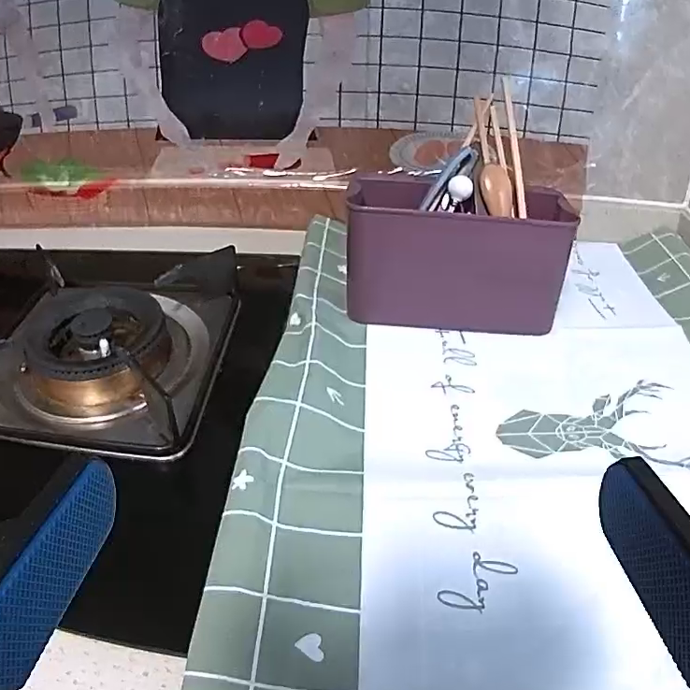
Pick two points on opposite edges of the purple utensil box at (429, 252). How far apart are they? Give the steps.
Real span ≈ 18.0 cm
Edges: (347, 247), (568, 263)
Span in pixels = √((568 - 347)² + (263 - 247)²) = 222 px
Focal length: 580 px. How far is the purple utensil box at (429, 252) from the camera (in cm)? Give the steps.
Distance from the camera = focal length × real span / span in pixels = 580 × 18.0 / 222 = 47.0 cm
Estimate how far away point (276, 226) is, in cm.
64.8
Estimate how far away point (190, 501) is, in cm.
31.4
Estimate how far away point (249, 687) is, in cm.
21.3
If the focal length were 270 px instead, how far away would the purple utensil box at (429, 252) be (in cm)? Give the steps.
Distance from the camera = focal length × real span / span in pixels = 270 × 18.0 / 222 = 21.9 cm
